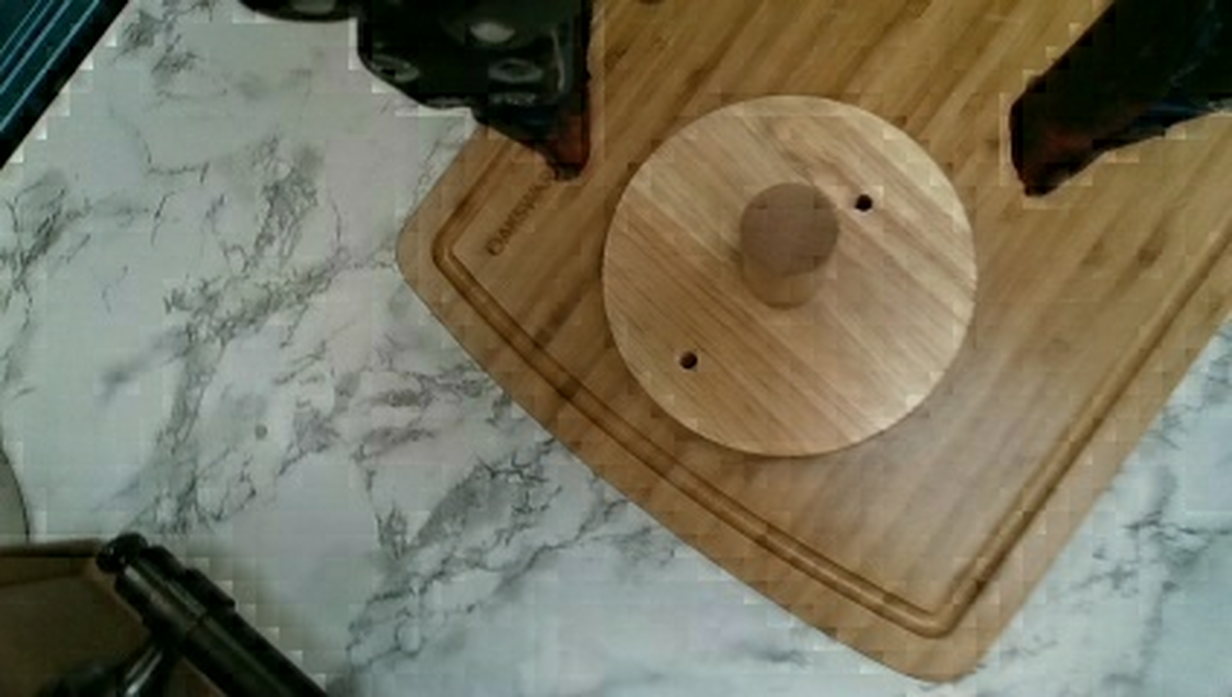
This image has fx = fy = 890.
### Keeping the camera still, which direction would the cutting board at pixel 896,535 have to move to be centred left-to-right in the image? Select left or right.
A. right
B. left
B

### If you start at the round wooden lid at pixel 788,376 and move toward the cutting board at pixel 896,535 in the picture, do you go down or up?
A. down
B. up
A

### Is the round wooden lid at pixel 788,376 wider than 30 cm in width?
A. No
B. Yes
A

